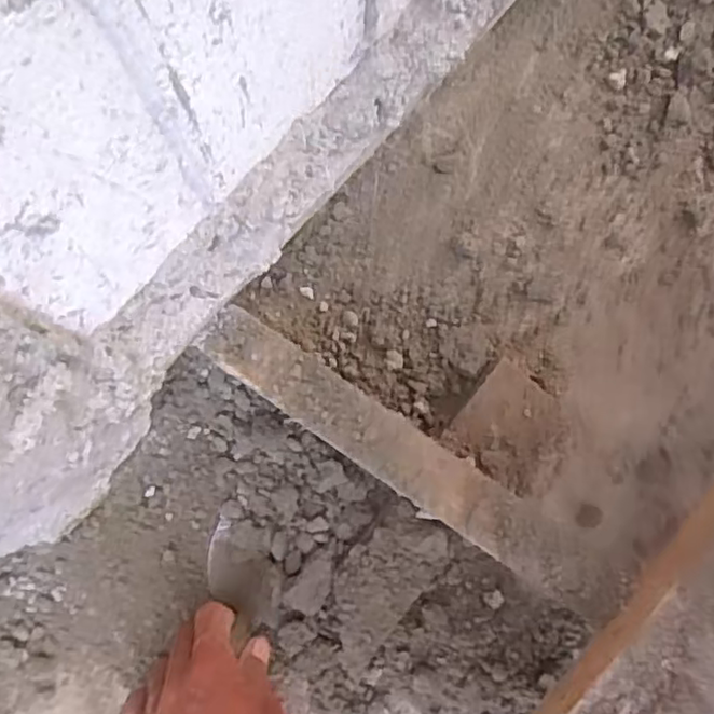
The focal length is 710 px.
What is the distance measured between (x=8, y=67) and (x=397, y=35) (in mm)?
252

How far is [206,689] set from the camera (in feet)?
1.39

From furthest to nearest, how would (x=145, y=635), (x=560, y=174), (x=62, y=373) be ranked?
(x=560, y=174) → (x=145, y=635) → (x=62, y=373)

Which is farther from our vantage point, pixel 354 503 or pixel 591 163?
pixel 591 163

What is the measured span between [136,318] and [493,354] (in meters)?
0.28

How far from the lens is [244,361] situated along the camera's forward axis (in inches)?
18.11

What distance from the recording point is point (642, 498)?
56.6cm

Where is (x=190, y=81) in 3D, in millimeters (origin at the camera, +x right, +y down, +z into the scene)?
(-60, -100, 251)

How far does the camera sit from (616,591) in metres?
0.43

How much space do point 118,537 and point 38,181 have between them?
0.33m

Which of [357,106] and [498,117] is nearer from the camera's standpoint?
[357,106]

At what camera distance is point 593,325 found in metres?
0.56

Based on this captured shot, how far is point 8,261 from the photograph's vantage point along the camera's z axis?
0.24 m

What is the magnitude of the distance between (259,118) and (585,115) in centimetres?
34.6

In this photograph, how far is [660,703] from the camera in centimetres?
39.3

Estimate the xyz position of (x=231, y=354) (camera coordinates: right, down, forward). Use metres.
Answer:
(-0.081, -0.002, 0.458)

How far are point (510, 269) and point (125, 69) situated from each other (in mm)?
395

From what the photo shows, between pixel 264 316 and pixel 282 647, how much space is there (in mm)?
233

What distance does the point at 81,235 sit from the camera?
0.27 m

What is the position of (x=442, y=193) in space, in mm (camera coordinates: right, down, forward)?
(66, -126, 540)

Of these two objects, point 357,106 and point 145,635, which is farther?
point 145,635

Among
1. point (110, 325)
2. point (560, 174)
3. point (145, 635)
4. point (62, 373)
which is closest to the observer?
point (62, 373)

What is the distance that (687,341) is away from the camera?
1.891 ft
